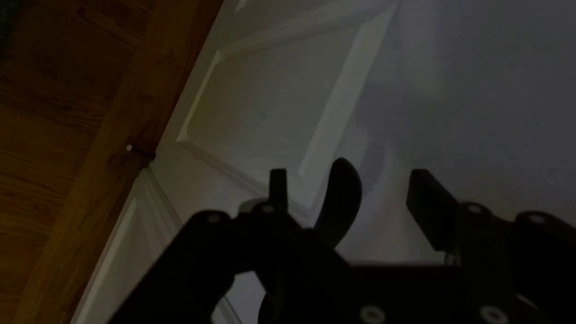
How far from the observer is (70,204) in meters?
0.981

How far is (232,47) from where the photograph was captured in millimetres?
763

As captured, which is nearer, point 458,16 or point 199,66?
point 458,16

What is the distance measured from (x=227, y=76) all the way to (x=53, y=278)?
814mm

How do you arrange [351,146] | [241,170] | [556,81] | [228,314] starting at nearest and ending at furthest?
[556,81] < [351,146] < [228,314] < [241,170]

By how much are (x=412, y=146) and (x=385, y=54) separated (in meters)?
0.106

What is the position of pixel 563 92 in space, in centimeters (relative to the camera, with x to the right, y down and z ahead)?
(14.5, -3.7, 17.9)

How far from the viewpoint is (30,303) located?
0.981 m

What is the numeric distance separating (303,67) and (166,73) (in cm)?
74.5

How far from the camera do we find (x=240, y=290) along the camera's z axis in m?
0.336

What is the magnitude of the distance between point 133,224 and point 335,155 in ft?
2.454

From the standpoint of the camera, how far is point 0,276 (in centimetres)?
93.4

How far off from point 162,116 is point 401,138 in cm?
94.6

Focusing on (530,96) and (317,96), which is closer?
(530,96)

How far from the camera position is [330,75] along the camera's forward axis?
0.365m

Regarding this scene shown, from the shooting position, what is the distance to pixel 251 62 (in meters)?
0.613

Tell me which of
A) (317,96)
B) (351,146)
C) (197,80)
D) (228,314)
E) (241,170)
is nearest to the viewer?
(351,146)

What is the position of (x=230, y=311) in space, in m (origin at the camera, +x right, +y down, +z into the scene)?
(-0.056, 0.146, 0.333)

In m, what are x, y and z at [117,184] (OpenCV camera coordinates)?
(-0.516, 0.069, 1.033)

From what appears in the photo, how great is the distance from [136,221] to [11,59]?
0.516 meters

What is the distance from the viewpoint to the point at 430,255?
0.648ft

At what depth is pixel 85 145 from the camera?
0.973m
